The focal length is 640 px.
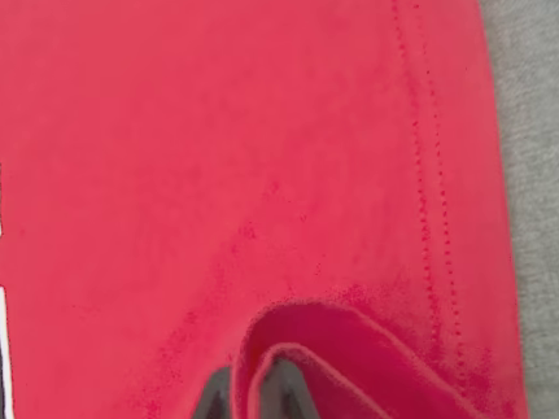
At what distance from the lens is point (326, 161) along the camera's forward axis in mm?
148

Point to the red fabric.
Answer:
(323, 353)

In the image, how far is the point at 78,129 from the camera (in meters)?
0.18

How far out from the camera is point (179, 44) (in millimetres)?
172

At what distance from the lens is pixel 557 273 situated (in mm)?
125

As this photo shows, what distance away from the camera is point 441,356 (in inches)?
4.90

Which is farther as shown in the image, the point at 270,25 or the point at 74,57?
the point at 74,57

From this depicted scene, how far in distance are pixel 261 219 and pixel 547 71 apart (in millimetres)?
66

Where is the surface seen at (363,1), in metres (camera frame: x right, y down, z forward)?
(0.018, -0.045, 0.152)

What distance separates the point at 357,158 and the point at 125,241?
0.209 feet

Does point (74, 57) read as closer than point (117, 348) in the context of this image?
No

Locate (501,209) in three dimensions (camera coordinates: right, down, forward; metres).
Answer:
(0.043, 0.000, 0.130)

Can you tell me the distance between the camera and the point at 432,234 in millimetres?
133

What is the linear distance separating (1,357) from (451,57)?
140 millimetres

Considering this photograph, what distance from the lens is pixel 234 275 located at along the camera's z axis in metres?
0.15

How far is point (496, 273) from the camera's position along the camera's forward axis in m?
0.13

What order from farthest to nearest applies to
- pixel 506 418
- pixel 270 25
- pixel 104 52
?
pixel 104 52
pixel 270 25
pixel 506 418
